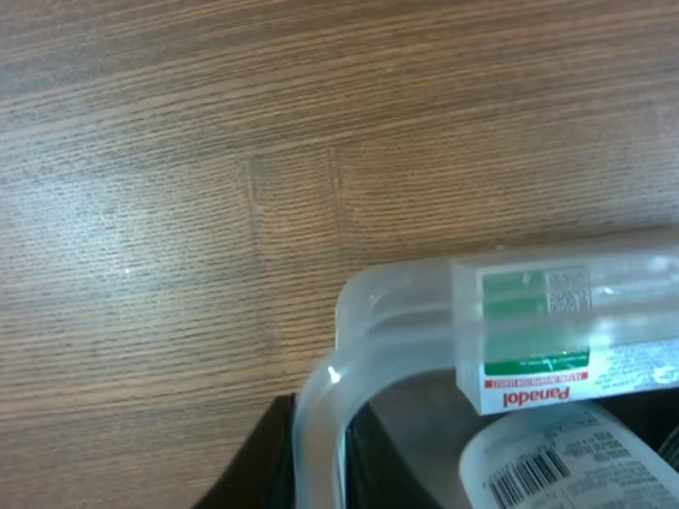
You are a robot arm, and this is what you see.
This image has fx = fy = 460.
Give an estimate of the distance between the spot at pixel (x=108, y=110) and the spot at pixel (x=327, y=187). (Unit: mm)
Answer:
100 millimetres.
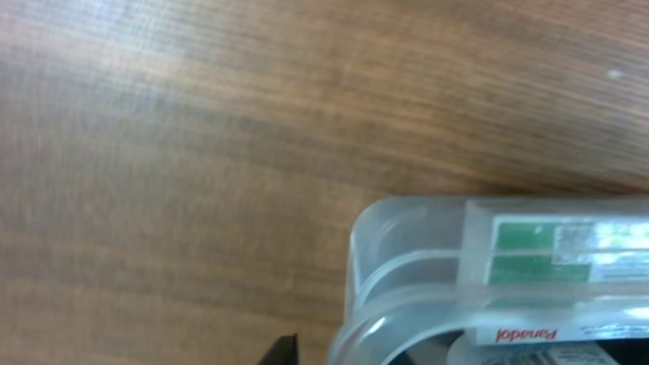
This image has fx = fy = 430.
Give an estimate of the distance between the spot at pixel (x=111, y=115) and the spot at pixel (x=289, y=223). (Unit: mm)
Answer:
78 millimetres.
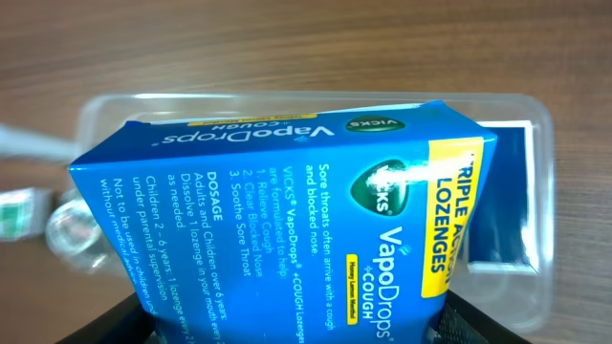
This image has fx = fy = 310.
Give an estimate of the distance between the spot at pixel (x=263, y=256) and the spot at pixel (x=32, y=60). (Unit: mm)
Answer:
499 millimetres.
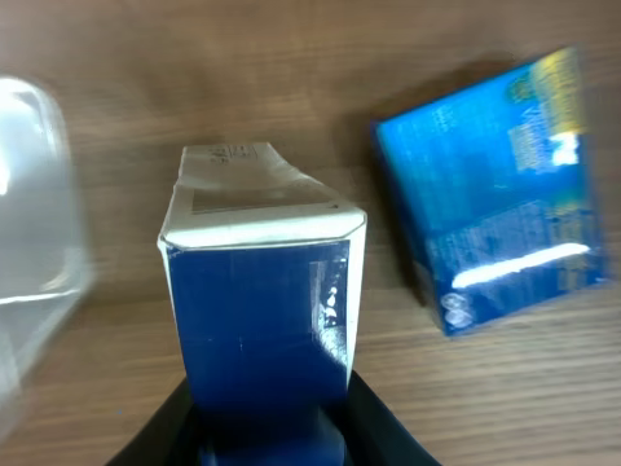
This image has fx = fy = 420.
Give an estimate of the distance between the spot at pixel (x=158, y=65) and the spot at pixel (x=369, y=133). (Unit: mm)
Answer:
108 millimetres.
